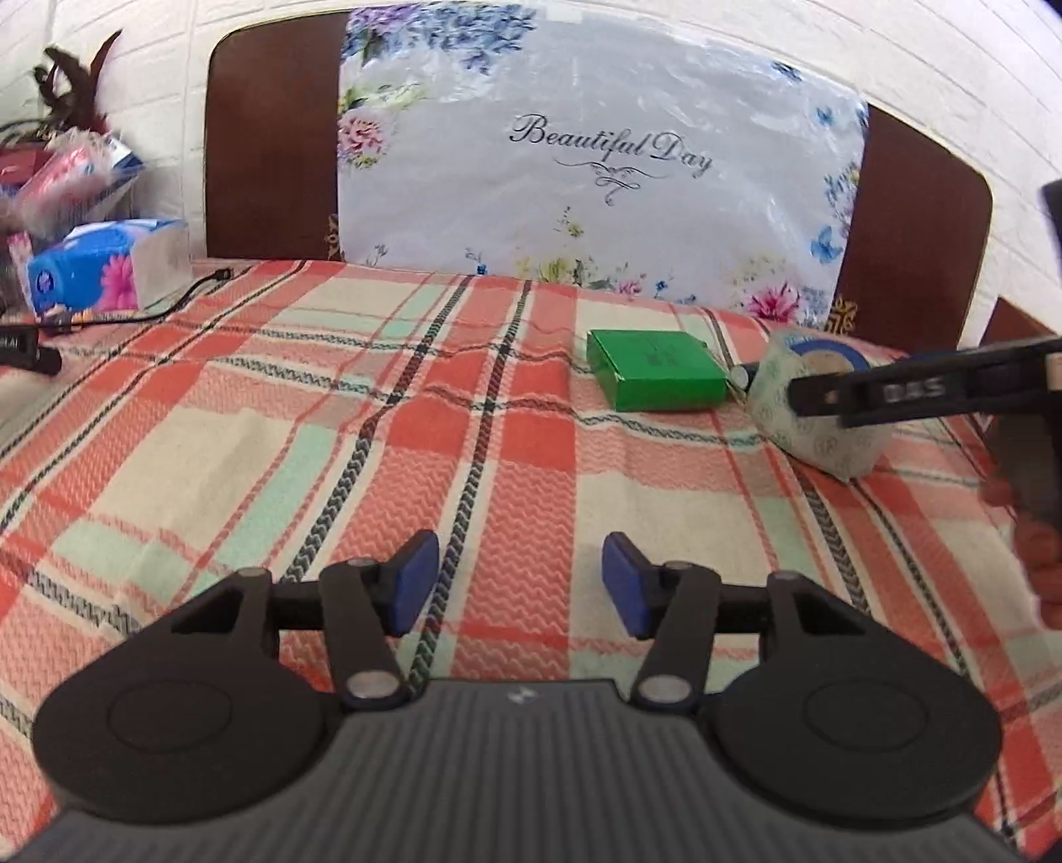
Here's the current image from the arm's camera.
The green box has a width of 7.1 cm.
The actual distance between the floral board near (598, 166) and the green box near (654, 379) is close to 23.7 cm.
